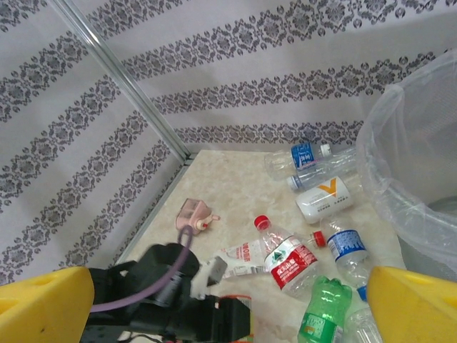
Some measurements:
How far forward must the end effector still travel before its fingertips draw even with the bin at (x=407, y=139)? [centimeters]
Something like 30.1 centimeters.

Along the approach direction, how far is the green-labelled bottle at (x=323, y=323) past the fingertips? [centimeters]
21.1 centimeters along the approach axis.

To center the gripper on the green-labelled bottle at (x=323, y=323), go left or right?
Easy: right.

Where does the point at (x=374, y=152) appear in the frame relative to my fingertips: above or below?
In the frame, the point at (x=374, y=152) is above the fingertips.

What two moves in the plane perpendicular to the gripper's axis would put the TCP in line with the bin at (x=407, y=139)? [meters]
The gripper should go 0.250 meters right and 0.053 meters down.

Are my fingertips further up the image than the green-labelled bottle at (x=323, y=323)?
Yes.

